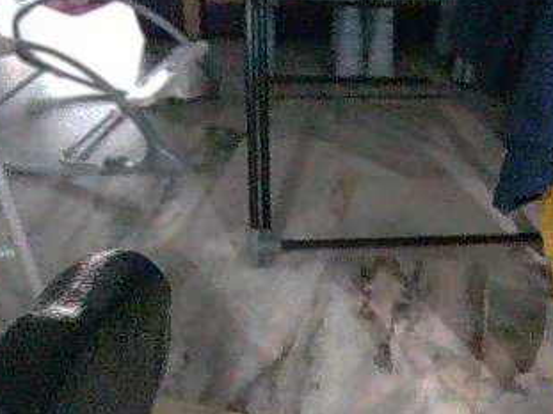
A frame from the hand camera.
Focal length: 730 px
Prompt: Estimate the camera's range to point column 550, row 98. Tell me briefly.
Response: Roughly 0.66 meters.

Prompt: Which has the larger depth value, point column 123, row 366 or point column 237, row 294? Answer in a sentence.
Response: I think point column 237, row 294.

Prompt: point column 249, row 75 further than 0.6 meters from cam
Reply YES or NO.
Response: YES.

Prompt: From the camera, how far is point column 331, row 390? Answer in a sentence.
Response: The depth is 1.05 meters.

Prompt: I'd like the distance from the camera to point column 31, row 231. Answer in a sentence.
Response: The camera is 1.36 meters from point column 31, row 231.

